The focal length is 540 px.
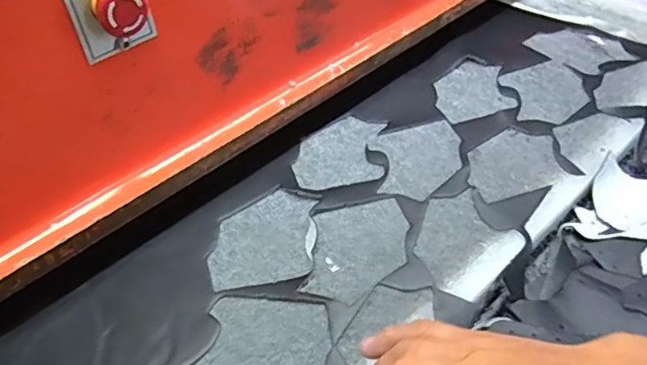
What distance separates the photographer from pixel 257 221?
1.832ft

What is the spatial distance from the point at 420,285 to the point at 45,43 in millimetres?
367

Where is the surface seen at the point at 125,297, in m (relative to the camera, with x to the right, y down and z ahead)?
(-0.180, 0.105, 0.491)

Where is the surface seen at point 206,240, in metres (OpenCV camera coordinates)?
(-0.117, 0.058, 0.539)

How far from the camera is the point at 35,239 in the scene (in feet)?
1.476

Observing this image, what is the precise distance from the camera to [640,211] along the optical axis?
59.1 cm

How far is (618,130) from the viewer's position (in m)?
0.647

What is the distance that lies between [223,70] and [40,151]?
0.586 ft

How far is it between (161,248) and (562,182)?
0.434 m

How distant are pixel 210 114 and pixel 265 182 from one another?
0.320 ft

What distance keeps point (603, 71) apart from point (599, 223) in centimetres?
25.1

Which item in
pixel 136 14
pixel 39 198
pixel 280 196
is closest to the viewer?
pixel 136 14

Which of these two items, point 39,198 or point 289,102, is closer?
point 39,198

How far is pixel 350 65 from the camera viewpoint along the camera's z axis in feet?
2.070

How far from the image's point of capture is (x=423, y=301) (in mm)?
490

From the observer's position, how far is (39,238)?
45.0cm

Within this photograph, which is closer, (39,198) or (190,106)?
(39,198)

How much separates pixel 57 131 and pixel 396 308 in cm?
32.3

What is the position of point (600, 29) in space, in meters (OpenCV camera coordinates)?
(0.407, -0.225, 0.793)

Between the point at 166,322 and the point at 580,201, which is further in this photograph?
the point at 580,201

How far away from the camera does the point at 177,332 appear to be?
1.539ft

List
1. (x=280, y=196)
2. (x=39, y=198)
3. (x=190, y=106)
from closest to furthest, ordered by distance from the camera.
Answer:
1. (x=39, y=198)
2. (x=190, y=106)
3. (x=280, y=196)

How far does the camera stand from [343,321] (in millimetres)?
478
